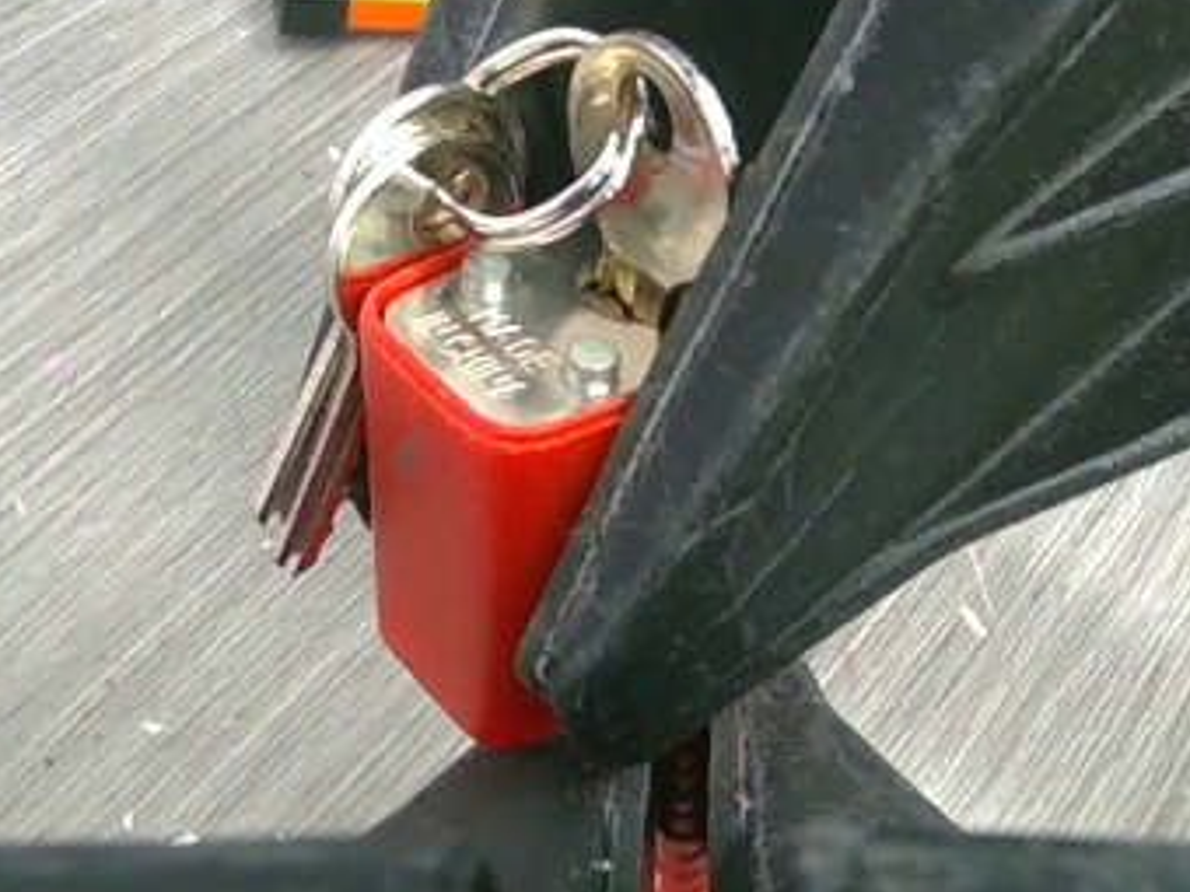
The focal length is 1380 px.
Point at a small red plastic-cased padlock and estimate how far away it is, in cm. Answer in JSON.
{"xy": [502, 383], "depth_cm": 8.3}
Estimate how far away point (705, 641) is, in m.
0.09
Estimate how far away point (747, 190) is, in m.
0.07
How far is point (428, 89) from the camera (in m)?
0.09
